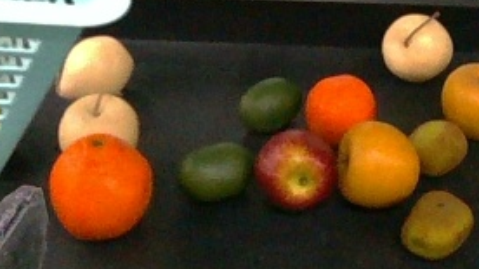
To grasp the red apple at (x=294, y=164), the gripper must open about 7.8 cm.
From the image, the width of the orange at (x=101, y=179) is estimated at 9.2 cm.
